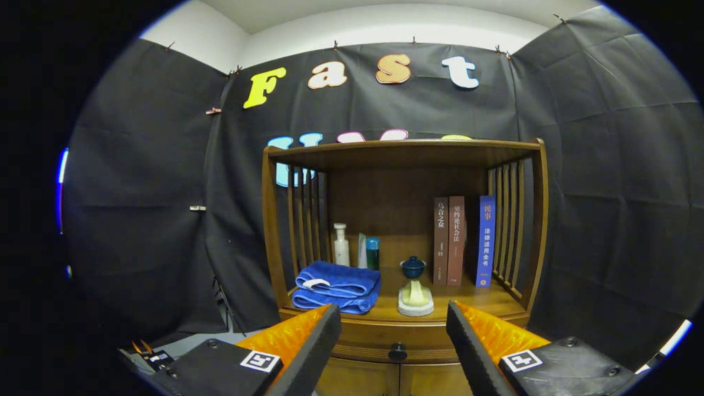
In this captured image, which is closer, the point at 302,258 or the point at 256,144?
the point at 302,258

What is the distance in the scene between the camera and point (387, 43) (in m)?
1.106

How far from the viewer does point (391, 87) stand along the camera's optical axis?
1.060 meters

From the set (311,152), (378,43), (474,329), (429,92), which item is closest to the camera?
(474,329)

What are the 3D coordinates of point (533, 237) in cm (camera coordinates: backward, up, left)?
(-33.0, -8.2, -34.1)

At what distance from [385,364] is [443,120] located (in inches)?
43.66

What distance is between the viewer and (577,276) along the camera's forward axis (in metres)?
0.530

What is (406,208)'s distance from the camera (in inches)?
28.07

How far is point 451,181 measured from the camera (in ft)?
2.214

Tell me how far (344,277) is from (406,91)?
3.395 feet

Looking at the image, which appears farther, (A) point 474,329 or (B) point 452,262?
(B) point 452,262

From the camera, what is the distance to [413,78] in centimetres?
104.0

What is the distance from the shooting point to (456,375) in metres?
0.325

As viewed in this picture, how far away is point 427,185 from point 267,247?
511 millimetres

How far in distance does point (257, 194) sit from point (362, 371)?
105.2cm

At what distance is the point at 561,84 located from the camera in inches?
23.48

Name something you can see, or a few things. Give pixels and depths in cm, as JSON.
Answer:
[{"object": "drawer", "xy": [397, 340], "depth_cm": 36.7}, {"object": "worktop", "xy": [481, 299], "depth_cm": 40.9}]

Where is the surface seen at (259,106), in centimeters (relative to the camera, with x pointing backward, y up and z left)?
(-121.7, 63.4, 58.6)
